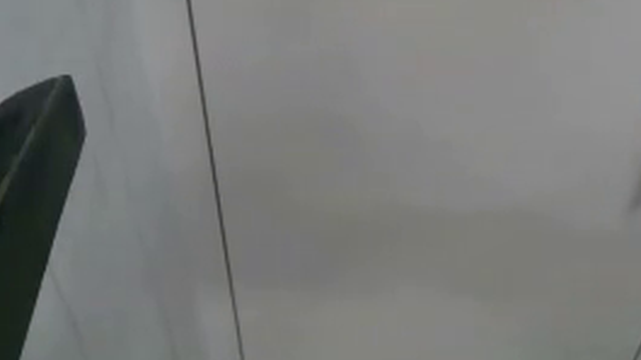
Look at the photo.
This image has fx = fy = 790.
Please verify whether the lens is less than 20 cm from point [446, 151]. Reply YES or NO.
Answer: NO
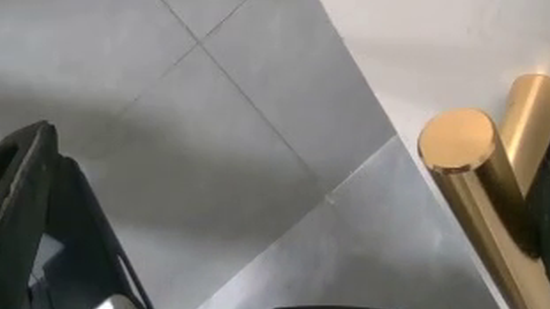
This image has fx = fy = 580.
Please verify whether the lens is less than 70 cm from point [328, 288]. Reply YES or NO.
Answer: NO
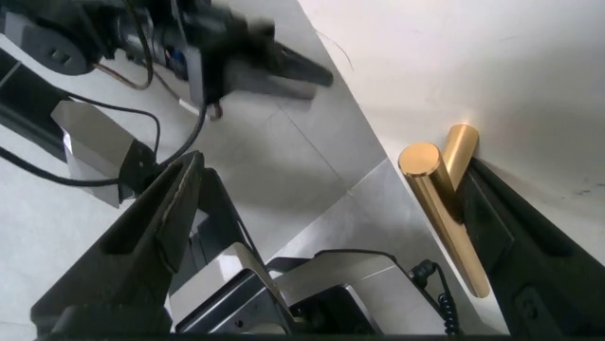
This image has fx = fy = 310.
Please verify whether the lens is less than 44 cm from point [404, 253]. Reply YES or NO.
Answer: NO
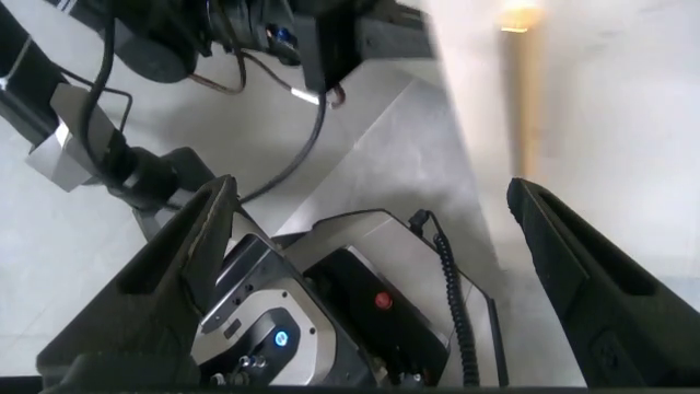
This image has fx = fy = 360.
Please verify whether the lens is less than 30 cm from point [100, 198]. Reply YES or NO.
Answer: NO
